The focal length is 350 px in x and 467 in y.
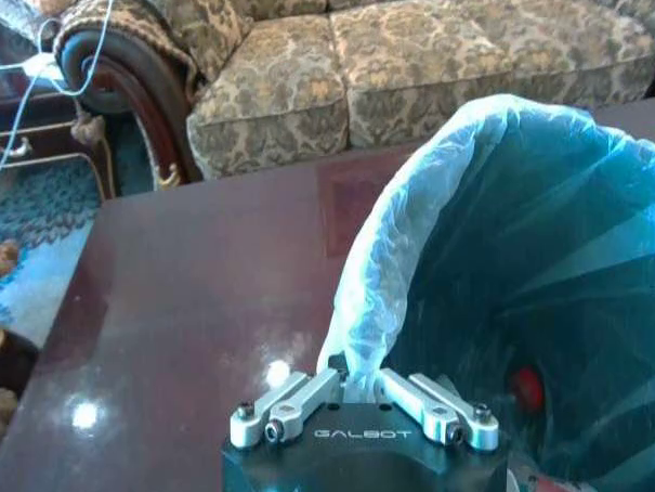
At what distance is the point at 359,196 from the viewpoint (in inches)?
28.86

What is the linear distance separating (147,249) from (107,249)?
0.088 metres

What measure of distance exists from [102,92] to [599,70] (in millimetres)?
1608

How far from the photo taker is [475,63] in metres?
1.135

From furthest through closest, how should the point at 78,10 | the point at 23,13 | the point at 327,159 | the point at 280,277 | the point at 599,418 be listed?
the point at 23,13, the point at 78,10, the point at 327,159, the point at 280,277, the point at 599,418

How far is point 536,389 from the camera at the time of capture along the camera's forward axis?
312 millimetres

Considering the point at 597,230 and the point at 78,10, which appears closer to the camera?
the point at 597,230

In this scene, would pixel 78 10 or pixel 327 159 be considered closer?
pixel 327 159

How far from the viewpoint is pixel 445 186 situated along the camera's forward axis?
0.234 m

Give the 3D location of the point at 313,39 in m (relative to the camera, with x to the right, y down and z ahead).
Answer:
(-0.052, -0.584, 1.328)

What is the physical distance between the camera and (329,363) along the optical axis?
19.9 centimetres

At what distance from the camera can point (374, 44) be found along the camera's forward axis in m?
1.250

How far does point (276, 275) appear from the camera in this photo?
0.626 meters

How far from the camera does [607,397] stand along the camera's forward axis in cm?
27.1

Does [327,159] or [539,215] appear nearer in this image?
[539,215]

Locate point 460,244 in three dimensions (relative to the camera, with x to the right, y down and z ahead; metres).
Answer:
(0.111, -0.001, 0.292)

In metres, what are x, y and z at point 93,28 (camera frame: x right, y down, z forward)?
(-0.666, -0.464, 1.011)

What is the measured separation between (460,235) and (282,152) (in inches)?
37.81

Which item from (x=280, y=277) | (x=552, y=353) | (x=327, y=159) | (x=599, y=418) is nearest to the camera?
(x=599, y=418)

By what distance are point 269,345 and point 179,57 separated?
90.1 centimetres

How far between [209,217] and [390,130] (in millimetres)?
683

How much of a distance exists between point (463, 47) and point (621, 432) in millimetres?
1134

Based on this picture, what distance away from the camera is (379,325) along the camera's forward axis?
0.638 ft
